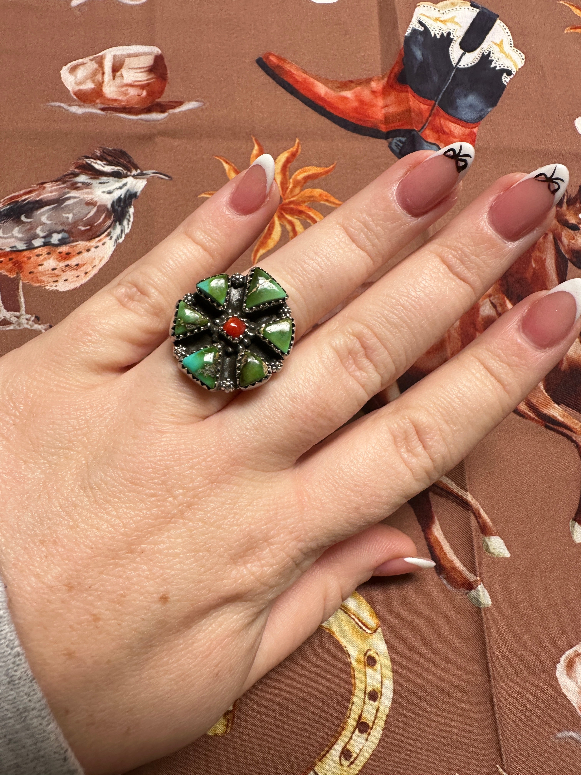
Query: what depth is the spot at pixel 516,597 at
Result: approx. 19.3 centimeters
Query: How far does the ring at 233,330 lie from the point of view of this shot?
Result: approx. 17.0 centimeters
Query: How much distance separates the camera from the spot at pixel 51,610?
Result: approx. 16.5 centimeters
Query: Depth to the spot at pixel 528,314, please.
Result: approx. 18.0 centimeters
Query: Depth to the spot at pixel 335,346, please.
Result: approx. 18.0 centimeters
